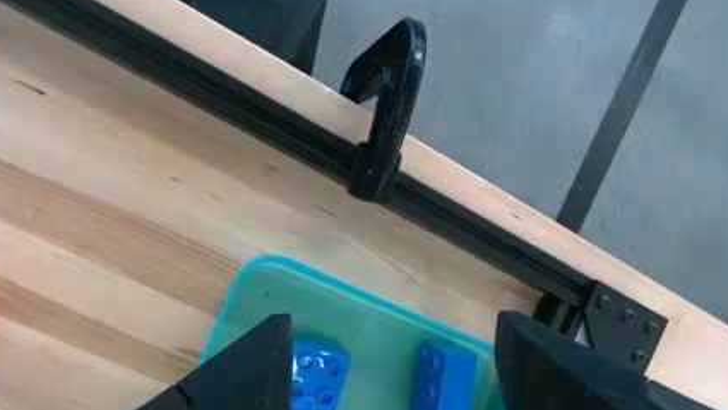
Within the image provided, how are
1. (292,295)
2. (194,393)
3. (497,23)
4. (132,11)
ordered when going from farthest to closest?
(497,23) > (292,295) > (132,11) > (194,393)

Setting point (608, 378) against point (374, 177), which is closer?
point (608, 378)

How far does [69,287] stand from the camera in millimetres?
284

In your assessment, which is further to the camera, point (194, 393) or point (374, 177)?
point (374, 177)

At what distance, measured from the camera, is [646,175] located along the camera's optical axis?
1.452 m

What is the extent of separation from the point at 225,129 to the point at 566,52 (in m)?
1.266

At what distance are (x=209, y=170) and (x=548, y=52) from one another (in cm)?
124.7

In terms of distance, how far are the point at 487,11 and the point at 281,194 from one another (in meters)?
1.165

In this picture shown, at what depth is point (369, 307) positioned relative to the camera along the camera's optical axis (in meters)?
0.329

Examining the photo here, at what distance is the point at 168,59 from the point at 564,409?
0.261 metres

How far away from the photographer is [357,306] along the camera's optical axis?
1.071 ft

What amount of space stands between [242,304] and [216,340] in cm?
2.4

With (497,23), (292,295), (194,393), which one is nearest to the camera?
(194,393)

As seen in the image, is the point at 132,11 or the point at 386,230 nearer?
the point at 132,11

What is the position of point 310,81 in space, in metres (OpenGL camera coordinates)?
(-0.030, 0.068, -0.311)

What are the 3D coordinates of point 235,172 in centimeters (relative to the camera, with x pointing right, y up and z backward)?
(-7.2, 1.8, -30.9)

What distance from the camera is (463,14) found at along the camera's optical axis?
1324mm

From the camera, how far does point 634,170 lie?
1.443 metres

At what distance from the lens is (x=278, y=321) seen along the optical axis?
0.334 ft

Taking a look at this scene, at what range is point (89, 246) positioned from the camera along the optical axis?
287 millimetres

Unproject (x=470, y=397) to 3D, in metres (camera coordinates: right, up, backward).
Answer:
(0.060, -0.110, -0.312)

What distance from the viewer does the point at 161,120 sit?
0.298m

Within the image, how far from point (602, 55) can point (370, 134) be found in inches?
51.20
